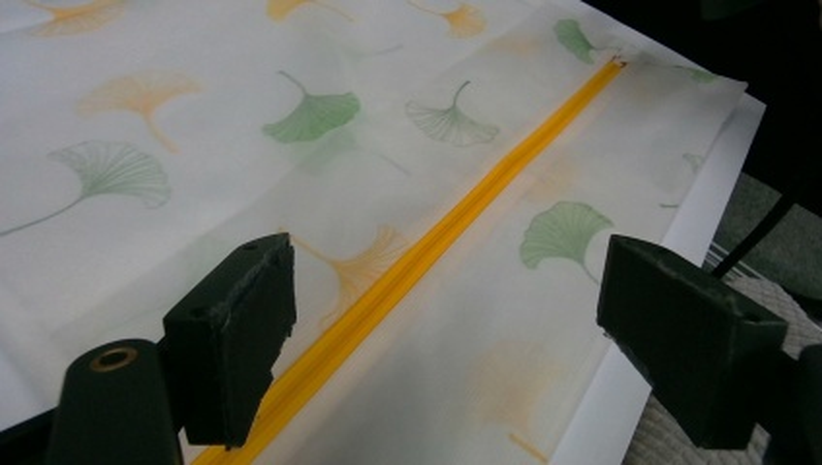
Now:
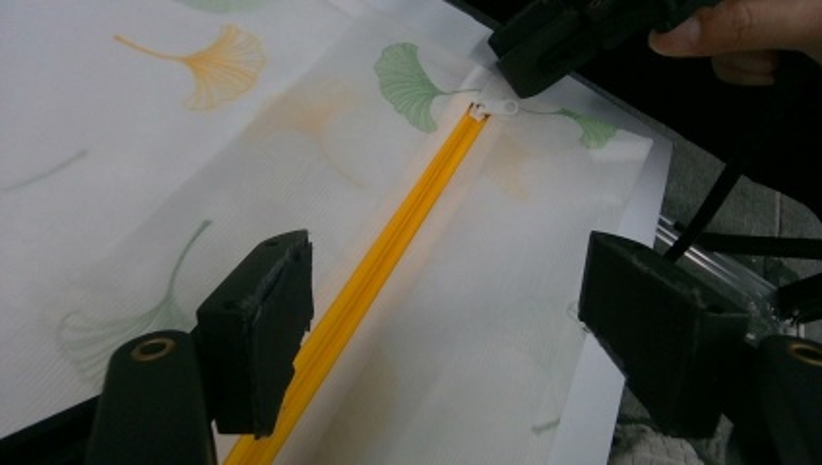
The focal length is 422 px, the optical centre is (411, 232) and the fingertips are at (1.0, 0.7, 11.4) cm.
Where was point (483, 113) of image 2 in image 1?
[622, 61]
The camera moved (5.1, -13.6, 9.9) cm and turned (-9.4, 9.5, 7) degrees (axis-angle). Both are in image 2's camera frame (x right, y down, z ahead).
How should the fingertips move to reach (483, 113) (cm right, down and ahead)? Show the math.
Same point in image 1: (622, 61)
Lens distortion: small
Corrected for the turn = (622, 61) rotated by (9.4, -9.5, -7) degrees = (528, -33)
Parallax in y = -33 - 113 = -146 px
Pixels from centre = -33 - 232 = -265 px
Depth = (focal length * move down - pixels from centre * move ahead) / parallax = (422 * (-13.6) - (-265) * 9.9) / (-146) = (-5739.2 - (-2623.5)) / (-146) = -3115.7 / (-146) = 21.3 cm
Right of the camera = (x - centre x) * depth / focal length = (483 - 411) * 21.3 / 422 = 3.6 cm
Down from the camera = (y - centre y) * depth / focal length = (113 - 232) * 21.3 / 422 = -6.0 cm
Offset = (right, down, depth) - fingertips = (3.6, -6.0, 21.3) - (1.0, 0.7, 11.4) = (2.6, -6.7, 9.9) cm
Would closing now pinch that exact spot? no
